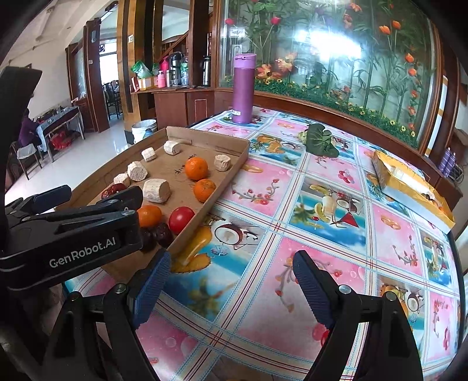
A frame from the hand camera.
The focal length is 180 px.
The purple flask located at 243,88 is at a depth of 434 mm.
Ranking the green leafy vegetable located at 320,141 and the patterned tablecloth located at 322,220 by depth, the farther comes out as the green leafy vegetable.
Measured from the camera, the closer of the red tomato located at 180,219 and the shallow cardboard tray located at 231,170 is the red tomato.
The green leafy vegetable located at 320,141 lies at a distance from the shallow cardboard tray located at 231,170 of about 267 mm.
